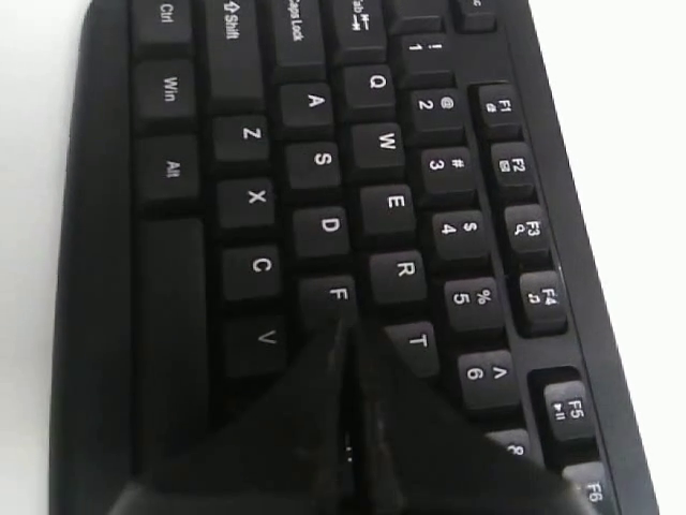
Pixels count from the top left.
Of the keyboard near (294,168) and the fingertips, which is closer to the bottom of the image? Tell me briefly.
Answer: The fingertips are closer to the bottom edge than the keyboard near (294,168).
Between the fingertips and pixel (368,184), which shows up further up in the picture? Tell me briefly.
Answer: Pixel (368,184) is further up in the picture.
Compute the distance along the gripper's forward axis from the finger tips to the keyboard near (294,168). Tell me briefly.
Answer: Estimated 42 millimeters.
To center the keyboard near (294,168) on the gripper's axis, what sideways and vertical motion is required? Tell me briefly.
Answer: The move is 14 millimeters to the left and 40 millimeters up.
